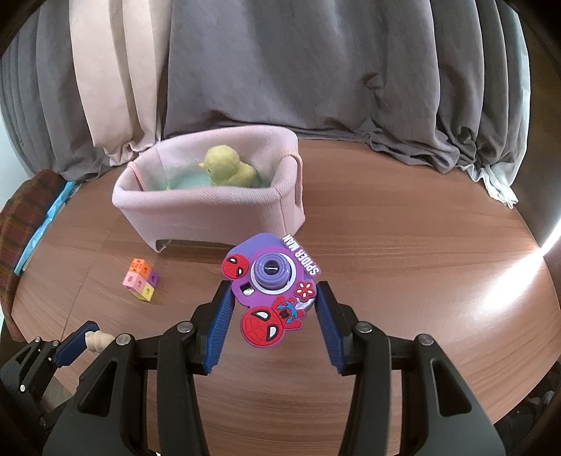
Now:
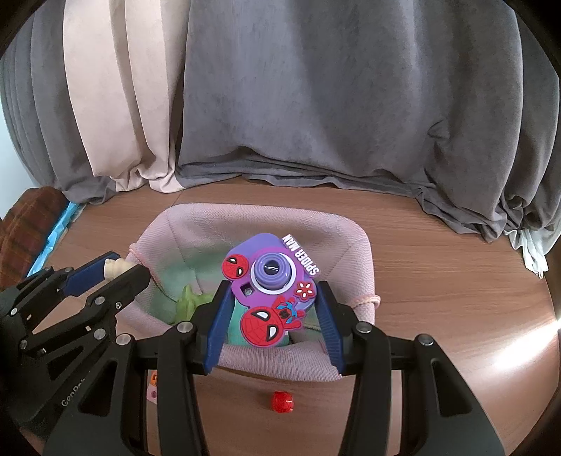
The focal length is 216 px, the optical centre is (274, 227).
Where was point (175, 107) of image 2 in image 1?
[161, 87]
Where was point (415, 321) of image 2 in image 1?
[364, 218]
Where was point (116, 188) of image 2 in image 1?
[110, 163]
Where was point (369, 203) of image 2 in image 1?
[321, 146]
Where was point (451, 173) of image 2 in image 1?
[390, 112]
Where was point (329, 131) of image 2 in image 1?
[281, 93]
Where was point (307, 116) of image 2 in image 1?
[263, 83]
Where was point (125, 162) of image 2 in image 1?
[120, 135]
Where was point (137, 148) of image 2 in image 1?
[130, 124]
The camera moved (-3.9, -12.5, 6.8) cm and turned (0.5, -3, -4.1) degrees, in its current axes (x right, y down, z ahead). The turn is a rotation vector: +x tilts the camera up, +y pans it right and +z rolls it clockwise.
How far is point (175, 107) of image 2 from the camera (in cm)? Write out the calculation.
In image 1: (161, 87)
Lens distortion: too large to triangulate
Depth by eye ≈ 33.1 cm
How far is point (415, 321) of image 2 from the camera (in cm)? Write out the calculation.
In image 1: (364, 218)
Lens distortion: too large to triangulate
Depth by eye ≈ 22.2 cm
